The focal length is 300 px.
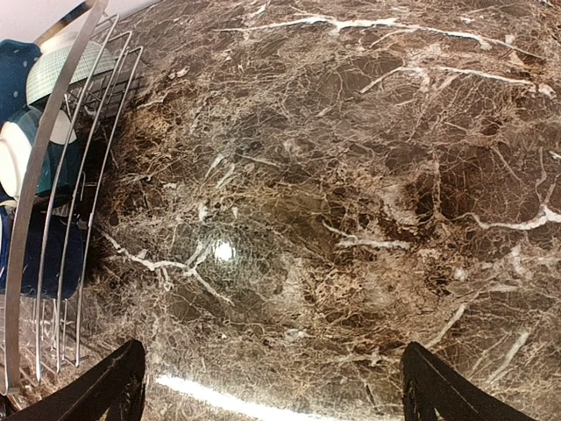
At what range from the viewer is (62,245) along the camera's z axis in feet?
0.788

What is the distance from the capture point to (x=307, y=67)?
23.6cm

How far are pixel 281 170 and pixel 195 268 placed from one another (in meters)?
0.103

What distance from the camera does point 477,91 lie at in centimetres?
17.9

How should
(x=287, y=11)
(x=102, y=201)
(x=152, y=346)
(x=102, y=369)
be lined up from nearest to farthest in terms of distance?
(x=102, y=369) → (x=152, y=346) → (x=287, y=11) → (x=102, y=201)

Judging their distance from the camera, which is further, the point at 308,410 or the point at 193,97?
the point at 193,97

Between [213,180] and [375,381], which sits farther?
[213,180]

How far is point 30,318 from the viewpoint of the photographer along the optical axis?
32.6cm

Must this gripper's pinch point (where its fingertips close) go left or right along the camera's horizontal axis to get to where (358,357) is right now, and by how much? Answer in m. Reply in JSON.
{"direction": "right", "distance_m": 0.056}

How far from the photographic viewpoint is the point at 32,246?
208 millimetres

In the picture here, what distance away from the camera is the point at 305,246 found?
205 mm

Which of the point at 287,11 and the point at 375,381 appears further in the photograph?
the point at 287,11

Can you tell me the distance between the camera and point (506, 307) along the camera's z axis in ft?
0.478

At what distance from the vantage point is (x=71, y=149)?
242mm

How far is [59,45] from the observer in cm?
21.5

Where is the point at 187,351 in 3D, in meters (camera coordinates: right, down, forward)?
(-0.070, 0.115, 0.222)

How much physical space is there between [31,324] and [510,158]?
0.586 m

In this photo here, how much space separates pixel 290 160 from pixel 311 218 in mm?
48

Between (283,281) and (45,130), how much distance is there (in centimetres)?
23.3

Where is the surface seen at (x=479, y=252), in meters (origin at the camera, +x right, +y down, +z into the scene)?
(0.133, 0.026, 0.160)

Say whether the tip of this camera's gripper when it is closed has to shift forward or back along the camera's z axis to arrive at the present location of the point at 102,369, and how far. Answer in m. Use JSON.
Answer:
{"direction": "back", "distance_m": 0.024}

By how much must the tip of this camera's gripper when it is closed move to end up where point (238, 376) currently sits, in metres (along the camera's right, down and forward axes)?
(-0.026, 0.072, 0.108)

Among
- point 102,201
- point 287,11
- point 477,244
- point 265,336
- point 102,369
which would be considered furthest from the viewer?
point 102,201

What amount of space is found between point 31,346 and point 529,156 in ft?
2.029

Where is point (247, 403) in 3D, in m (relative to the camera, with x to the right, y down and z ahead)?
(-0.019, 0.144, 0.195)

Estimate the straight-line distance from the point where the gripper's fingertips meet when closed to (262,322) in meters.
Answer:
0.115

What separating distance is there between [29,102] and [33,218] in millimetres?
121
